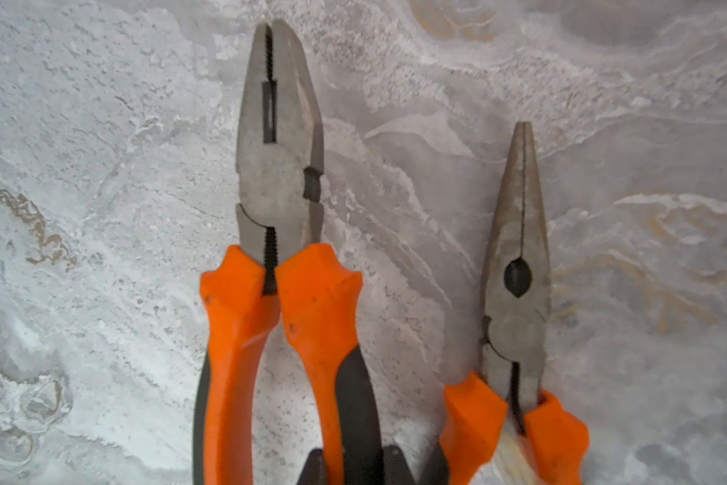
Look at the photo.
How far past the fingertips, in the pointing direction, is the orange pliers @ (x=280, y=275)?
1.4 cm
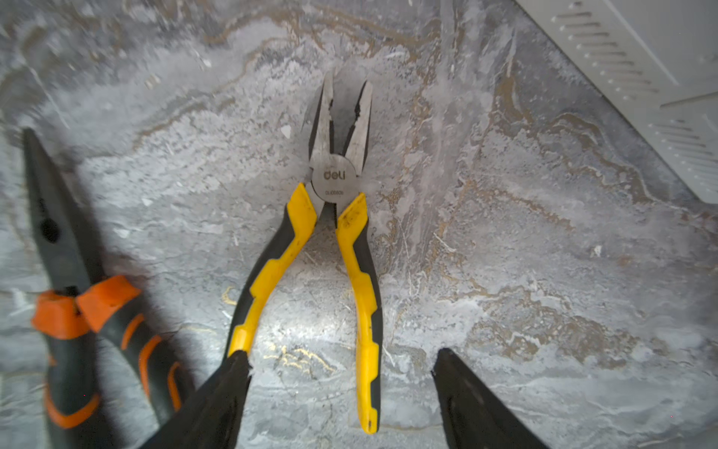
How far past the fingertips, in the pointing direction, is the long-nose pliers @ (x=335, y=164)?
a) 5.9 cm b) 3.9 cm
a
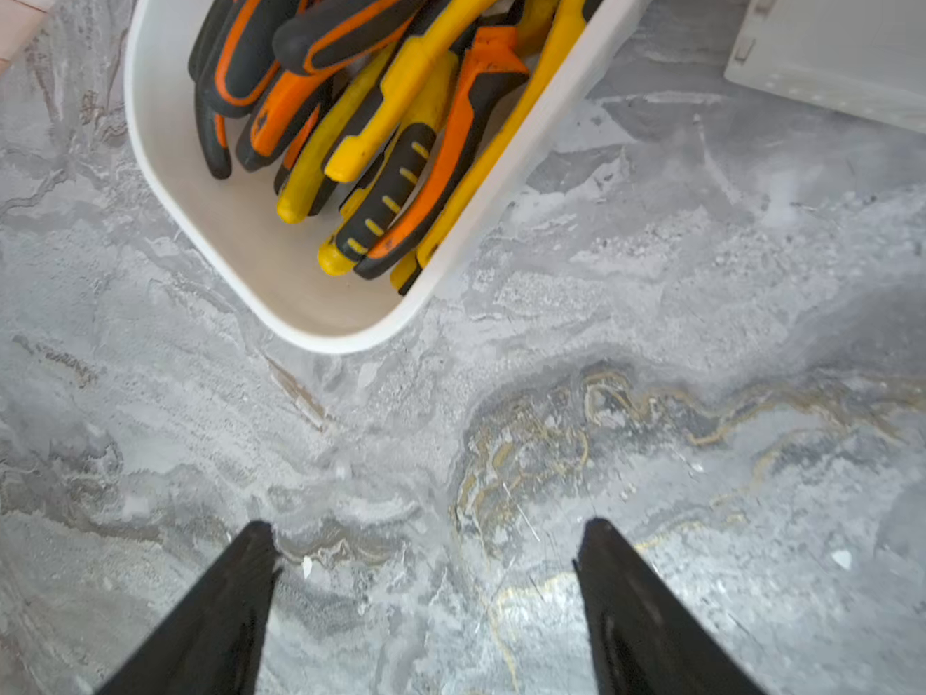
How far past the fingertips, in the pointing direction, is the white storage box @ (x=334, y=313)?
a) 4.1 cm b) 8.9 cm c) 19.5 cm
b
